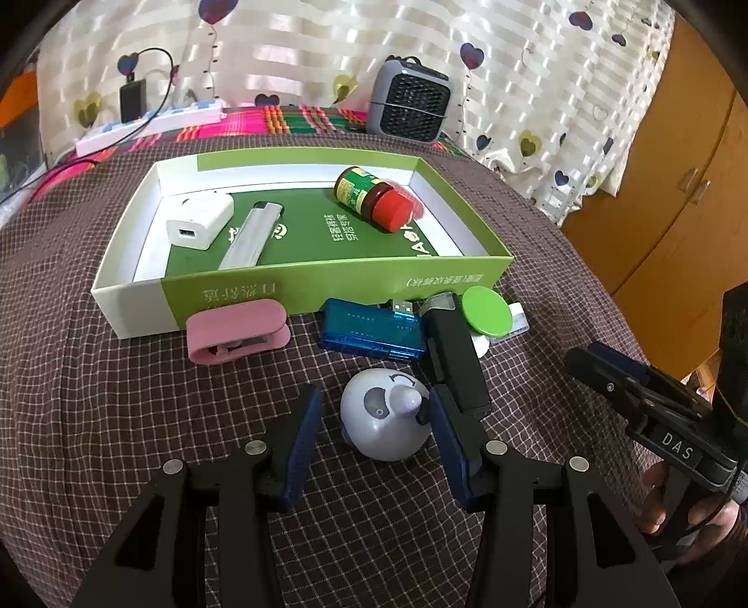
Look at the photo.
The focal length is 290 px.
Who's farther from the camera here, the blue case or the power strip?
the power strip
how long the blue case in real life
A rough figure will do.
51 mm
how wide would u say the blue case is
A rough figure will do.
25 mm
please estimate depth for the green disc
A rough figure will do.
147 mm
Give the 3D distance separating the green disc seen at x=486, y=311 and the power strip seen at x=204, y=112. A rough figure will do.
444 mm
